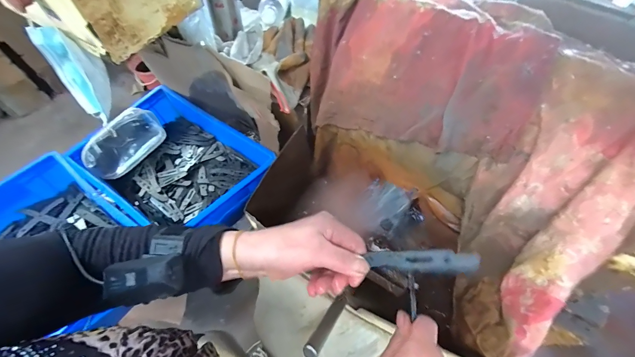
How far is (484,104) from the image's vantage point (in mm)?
423

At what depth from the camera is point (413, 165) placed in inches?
20.34

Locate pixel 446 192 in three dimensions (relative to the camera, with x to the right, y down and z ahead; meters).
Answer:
(0.227, 0.025, 0.517)

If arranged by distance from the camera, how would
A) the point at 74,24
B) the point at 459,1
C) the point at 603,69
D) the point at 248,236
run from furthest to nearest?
the point at 459,1 > the point at 74,24 > the point at 603,69 > the point at 248,236

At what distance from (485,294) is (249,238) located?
448 mm

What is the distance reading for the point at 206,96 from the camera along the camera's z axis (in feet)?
2.477

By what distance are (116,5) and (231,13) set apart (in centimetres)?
26.4

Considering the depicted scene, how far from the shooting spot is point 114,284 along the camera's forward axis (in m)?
0.258

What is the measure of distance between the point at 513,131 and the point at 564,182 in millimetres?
97

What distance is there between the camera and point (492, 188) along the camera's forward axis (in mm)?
455

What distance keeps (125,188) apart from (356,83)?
642 millimetres

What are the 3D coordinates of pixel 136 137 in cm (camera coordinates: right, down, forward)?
(-46.7, -10.5, 76.0)

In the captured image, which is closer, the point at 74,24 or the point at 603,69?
the point at 603,69

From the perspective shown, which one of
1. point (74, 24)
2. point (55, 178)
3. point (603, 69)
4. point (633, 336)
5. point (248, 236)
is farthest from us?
point (633, 336)

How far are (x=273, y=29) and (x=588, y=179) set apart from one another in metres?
0.599

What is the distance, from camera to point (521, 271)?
44.3cm

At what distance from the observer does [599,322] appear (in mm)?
561

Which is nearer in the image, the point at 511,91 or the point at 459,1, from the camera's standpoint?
the point at 511,91

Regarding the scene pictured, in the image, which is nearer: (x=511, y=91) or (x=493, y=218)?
(x=511, y=91)

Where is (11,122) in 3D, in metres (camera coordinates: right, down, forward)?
(-1.763, -0.325, 1.692)

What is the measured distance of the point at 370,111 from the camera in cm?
48.6

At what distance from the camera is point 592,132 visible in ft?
1.275

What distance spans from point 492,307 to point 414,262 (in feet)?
0.997
